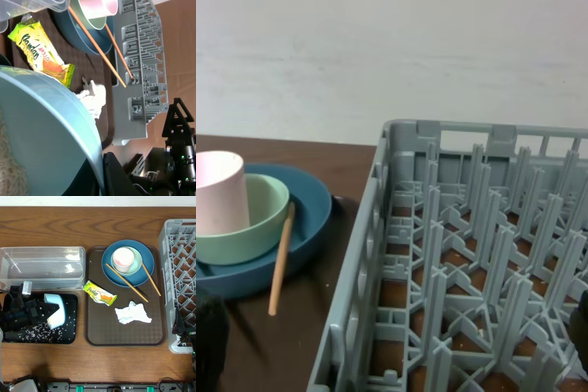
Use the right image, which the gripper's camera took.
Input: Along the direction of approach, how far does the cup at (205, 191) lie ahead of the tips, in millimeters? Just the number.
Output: 201
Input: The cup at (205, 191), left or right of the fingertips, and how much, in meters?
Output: 0.162 to the left
